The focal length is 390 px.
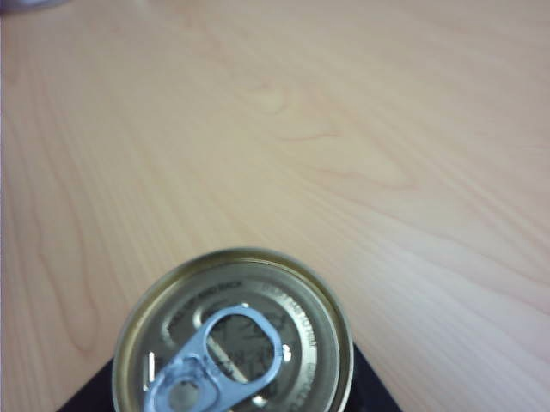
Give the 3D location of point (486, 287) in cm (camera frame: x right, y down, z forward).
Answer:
(10.4, 4.1, 19.7)

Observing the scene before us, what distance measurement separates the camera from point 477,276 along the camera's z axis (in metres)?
0.202

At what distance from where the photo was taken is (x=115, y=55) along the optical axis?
44.2 centimetres

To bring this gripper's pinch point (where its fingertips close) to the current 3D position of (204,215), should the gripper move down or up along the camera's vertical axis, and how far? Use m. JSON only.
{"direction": "up", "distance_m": 0.030}

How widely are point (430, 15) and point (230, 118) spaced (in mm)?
249

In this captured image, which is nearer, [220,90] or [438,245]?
[438,245]

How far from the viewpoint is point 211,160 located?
29.4 cm

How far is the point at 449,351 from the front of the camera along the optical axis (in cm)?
17.8

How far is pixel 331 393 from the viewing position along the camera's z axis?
84 millimetres

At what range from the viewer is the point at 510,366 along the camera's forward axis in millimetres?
171

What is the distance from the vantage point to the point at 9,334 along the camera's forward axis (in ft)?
0.699

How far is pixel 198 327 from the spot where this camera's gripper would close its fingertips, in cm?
1.3

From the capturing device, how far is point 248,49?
0.411 metres

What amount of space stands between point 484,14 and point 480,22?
0.021m

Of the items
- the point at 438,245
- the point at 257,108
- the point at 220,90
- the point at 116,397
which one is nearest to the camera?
the point at 116,397

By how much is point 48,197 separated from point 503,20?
1.437ft

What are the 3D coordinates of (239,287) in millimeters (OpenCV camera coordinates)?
(-11, 22, 102)

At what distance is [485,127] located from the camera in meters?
0.280

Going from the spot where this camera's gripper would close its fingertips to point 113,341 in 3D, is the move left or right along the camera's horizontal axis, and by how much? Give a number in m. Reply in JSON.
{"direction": "left", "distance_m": 0.077}

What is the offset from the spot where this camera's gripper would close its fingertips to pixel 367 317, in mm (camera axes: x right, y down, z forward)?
(52, 19, 99)

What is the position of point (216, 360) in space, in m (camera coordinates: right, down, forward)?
(-0.015, 0.036, 0.091)

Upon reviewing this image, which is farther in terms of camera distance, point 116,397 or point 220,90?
point 220,90

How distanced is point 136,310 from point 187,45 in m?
0.400

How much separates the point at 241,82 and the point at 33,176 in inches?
7.53

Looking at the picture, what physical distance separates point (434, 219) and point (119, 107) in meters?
0.291

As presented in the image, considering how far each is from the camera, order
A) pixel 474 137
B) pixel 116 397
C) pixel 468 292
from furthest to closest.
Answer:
1. pixel 474 137
2. pixel 468 292
3. pixel 116 397

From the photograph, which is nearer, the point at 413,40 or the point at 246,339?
the point at 246,339
